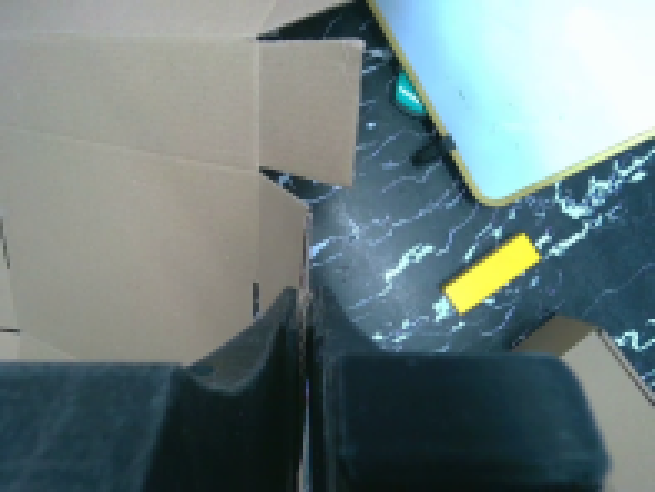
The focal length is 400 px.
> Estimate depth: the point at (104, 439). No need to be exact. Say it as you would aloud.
Three centimetres
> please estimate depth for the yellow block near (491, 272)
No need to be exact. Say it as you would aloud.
Thirty-five centimetres
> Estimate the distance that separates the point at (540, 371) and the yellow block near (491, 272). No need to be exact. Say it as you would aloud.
Thirty-four centimetres
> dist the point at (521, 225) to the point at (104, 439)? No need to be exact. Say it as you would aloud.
Thirty-nine centimetres
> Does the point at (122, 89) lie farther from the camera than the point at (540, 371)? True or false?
True
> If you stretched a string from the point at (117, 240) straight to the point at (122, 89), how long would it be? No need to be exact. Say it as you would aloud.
Ten centimetres
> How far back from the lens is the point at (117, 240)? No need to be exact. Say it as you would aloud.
Twenty-six centimetres
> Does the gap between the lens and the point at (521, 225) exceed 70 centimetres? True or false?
False
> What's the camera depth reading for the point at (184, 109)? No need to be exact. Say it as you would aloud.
Twenty centimetres
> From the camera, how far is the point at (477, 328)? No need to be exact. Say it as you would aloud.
Thirty-seven centimetres
